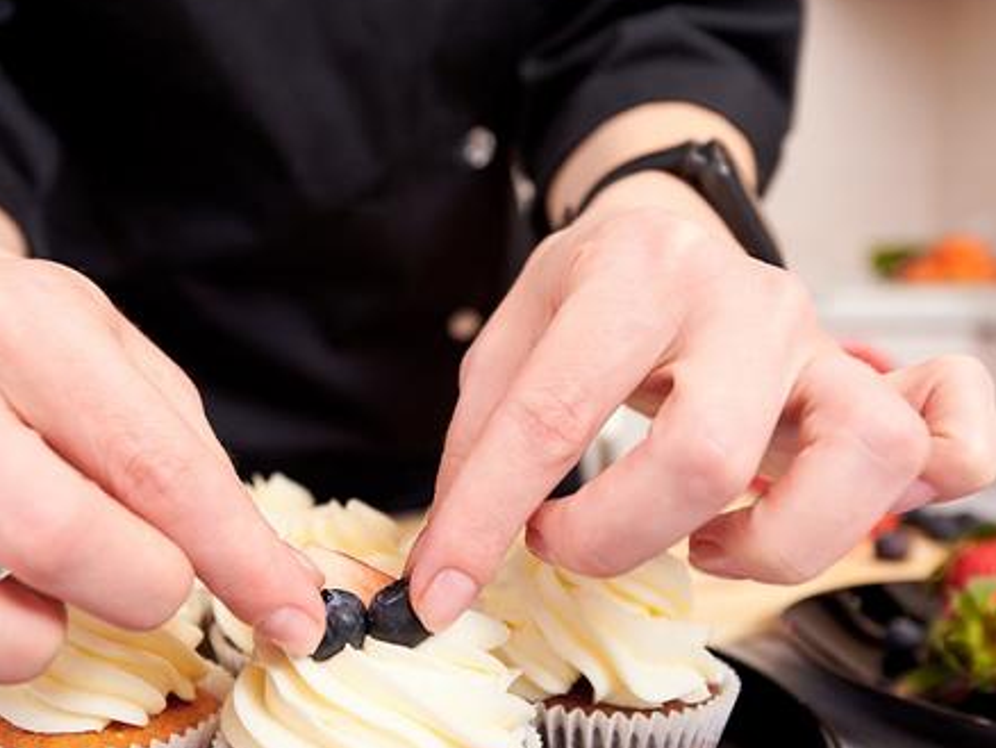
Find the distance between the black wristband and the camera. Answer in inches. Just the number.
19.6
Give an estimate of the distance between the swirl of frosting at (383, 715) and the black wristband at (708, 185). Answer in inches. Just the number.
7.5
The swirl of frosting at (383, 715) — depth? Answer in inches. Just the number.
15.7
